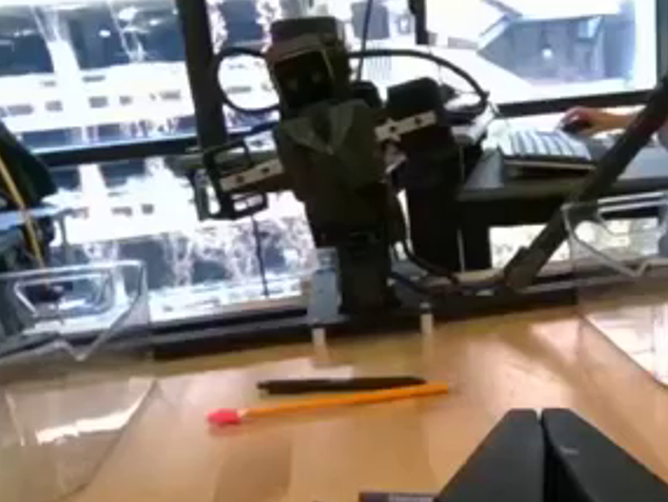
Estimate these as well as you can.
Verify: point x=509, y=165 has smaller depth from the camera than point x=326, y=139. (yes/no)
Answer:
no
Between point x=287, y=310 and point x=90, y=36, how much farther out is the latter (centimeters)? Round it. Just the number.
Answer:
238
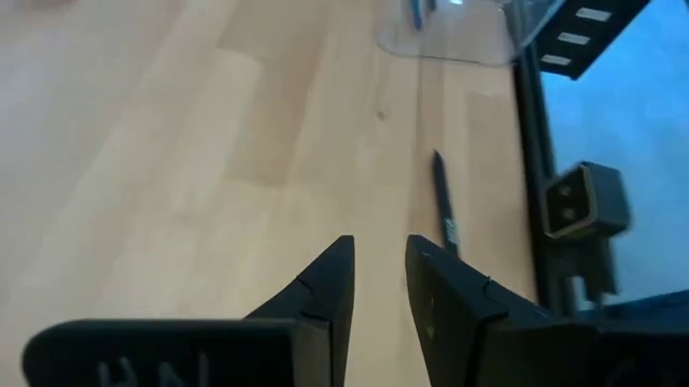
Verify: point x=638, y=47 has smaller depth from the camera than point x=528, y=102. (yes/no)
Answer:
no
Between point x=124, y=205 and point x=339, y=81, how much farther out is the latter (centimeters)? Round it. Just the number.
Answer:
8
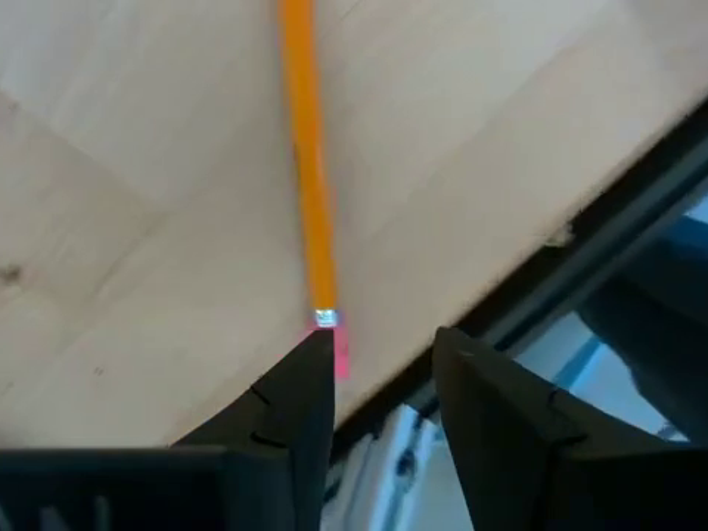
Verify: point x=129, y=211 has smaller depth from the camera than point x=67, y=472. (yes/no)
Answer:
no
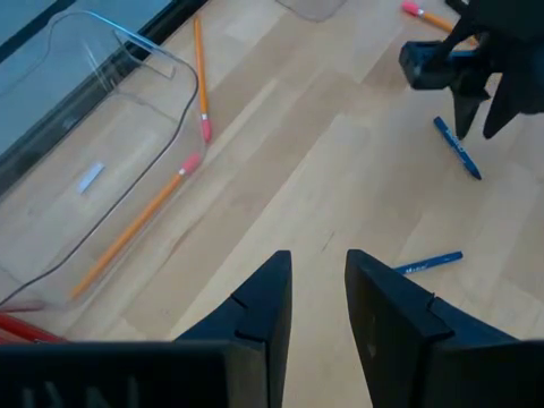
Verify: point x=181, y=220 has smaller depth from the camera than point x=433, y=53. (yes/no)
Answer:
no
